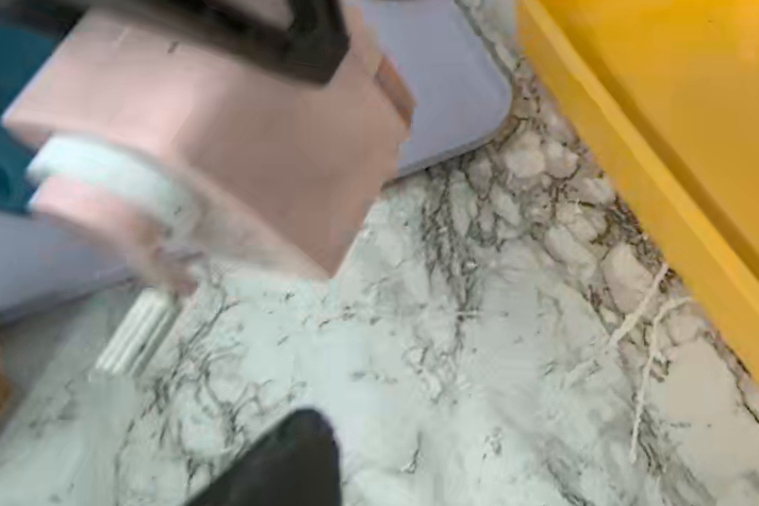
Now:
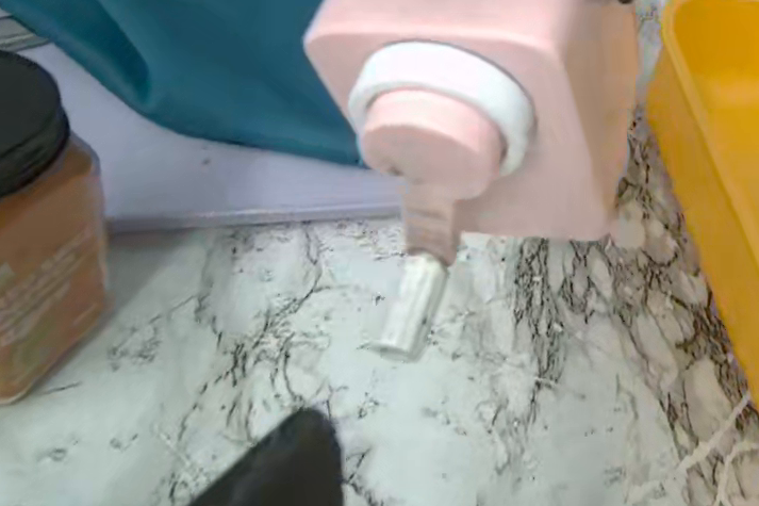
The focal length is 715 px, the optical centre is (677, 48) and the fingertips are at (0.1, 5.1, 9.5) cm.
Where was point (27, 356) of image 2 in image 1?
out of view
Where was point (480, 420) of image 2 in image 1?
[409, 365]
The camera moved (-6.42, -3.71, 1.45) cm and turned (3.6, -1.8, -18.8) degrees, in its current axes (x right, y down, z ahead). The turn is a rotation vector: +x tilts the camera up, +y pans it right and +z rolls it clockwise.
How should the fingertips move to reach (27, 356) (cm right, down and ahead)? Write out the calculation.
Match in image 1: out of view, so can't triangulate
Depth by eye ≈ 22.7 cm
Right of the camera ≈ -20.7 cm
Down from the camera ≈ 9.2 cm
From the fingertips = (right, down, depth) - fingertips = (-20.7, 9.2, 22.7) - (0.1, 5.1, 9.5) = (-20.8, 4.1, 13.2) cm
If I closed now, would that point be between the fingertips? no
